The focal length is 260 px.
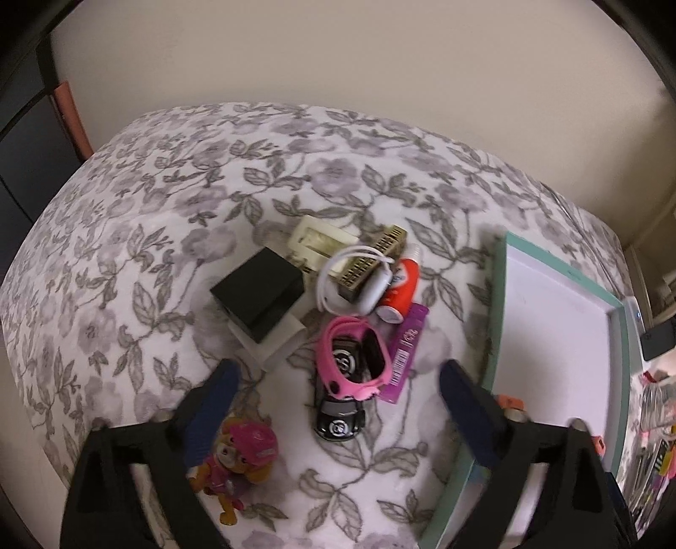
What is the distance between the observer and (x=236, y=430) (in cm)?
13.1

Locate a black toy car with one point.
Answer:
[340,415]

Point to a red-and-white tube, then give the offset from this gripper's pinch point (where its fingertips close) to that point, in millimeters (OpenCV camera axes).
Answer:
[399, 287], offset (47, -37, 58)

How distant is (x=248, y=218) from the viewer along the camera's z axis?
24.8 cm

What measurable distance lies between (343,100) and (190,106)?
39.6 centimetres

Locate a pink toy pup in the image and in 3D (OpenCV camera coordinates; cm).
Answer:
(237,460), at (-5.9, 10.0, 12.1)

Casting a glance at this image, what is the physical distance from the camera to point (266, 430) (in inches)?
5.41

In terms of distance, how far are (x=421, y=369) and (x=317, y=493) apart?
0.119 metres

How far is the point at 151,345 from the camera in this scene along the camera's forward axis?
0.597ft

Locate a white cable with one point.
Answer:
(374, 291)

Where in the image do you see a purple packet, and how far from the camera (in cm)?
(405, 350), 17.9 cm

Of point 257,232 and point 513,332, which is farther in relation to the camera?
point 257,232

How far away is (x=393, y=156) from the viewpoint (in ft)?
1.002

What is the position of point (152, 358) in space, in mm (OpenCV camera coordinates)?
(-159, 58, 177)

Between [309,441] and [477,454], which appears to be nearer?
[477,454]

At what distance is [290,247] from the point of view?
0.675 feet

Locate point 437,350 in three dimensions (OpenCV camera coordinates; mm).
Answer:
(78, 47, 189)

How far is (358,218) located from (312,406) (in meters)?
0.176

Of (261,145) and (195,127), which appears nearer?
(261,145)

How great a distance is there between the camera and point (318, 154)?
0.300m

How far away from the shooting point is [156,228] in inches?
9.64

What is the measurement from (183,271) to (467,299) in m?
0.264

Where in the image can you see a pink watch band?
[352,362]
